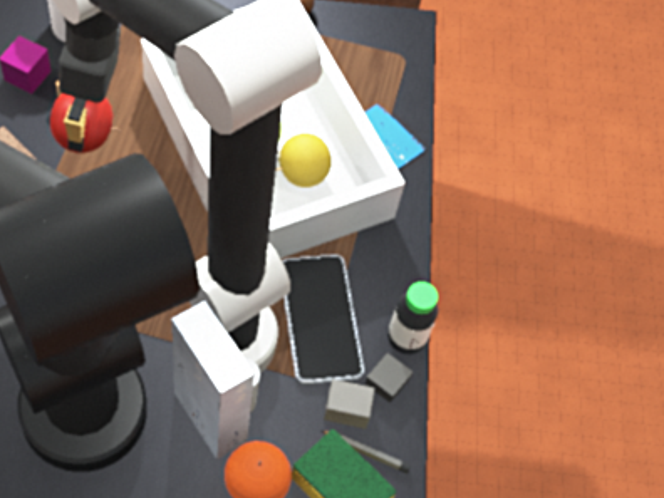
The card near (393,136) and the bottle near (413,319) are 29 centimetres apart.
The depth of the box near (212,379) is 105 centimetres.
The actual distance between the cube near (25,64) and the box near (212,379) is close to 54 centimetres.
In camera coordinates, the bottle near (413,319) has a depth of 121 centimetres.
Between point (292,344) and point (188,19), the one more in the foreground is point (188,19).
Behind point (44,423), at a greater camera distance, sits the card near (393,136), by 26 centimetres.
